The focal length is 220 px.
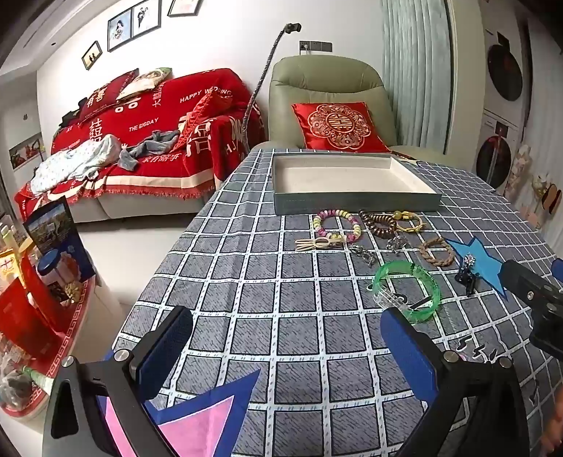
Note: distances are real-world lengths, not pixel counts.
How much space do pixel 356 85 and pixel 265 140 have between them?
0.753 metres

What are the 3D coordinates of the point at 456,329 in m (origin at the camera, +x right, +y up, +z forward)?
(0.170, -0.095, 0.152)

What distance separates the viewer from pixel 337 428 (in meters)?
0.103

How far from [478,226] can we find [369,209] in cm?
22.7

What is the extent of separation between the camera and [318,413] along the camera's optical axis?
0.115m

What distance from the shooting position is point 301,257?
0.828 ft

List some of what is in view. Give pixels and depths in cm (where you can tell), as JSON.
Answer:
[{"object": "red cushion", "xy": [337, 125], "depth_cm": 98.0}, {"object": "empty grey tray", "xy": [352, 204], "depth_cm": 32.3}, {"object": "red-covered sofa", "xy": [164, 119], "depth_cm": 139.4}, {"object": "dark wooden bead bracelet", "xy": [378, 222]}, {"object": "braided brown bracelet", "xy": [436, 252]}, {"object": "pastel bead bracelet", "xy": [336, 223]}]

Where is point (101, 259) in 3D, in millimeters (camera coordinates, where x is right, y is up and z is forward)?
(-1152, -173, 1084)

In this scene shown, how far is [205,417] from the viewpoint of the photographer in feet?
0.365

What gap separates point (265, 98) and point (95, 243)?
5.465 feet

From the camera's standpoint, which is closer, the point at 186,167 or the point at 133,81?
the point at 186,167

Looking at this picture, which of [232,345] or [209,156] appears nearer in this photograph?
[232,345]

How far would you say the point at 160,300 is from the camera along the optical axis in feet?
0.661

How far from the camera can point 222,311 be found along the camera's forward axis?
196 mm

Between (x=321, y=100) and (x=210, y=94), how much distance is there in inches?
24.11

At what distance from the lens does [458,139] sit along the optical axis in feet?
3.036

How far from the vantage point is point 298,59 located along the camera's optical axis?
1089 millimetres

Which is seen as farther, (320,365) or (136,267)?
(136,267)
